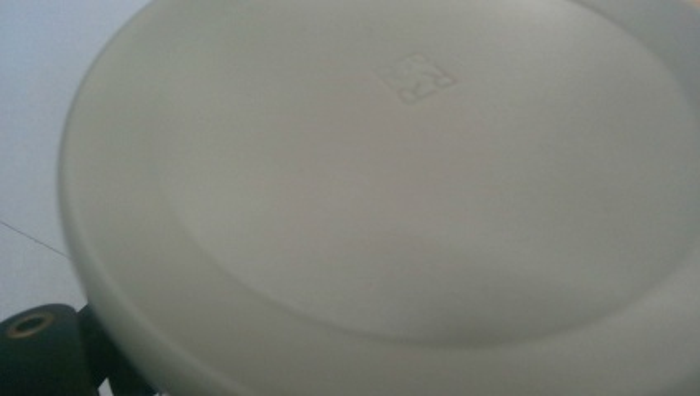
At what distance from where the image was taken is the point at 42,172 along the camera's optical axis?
7.17 inches

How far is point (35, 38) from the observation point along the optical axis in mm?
253

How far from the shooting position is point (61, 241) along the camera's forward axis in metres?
0.16

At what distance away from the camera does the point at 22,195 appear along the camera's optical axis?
17.4 cm

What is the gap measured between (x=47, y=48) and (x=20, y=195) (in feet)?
0.44

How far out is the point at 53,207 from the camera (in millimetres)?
170

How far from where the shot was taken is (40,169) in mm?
183

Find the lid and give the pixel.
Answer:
(397, 188)

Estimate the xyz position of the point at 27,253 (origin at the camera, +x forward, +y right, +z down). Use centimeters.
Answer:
(15.6, -14.1, 2.4)

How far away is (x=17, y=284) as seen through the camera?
14.8cm

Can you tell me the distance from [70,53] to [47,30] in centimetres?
4.1

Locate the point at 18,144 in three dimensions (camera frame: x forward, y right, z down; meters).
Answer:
(0.194, -0.179, -0.029)

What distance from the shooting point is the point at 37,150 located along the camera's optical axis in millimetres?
191
